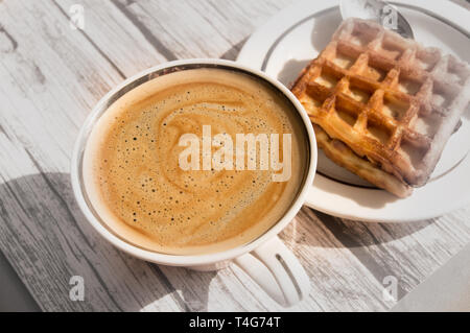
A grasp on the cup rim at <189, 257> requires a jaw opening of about 9.6 cm.
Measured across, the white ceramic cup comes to 8.8 cm.
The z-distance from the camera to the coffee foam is 29.9 cm.
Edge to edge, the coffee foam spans 9.4 cm.
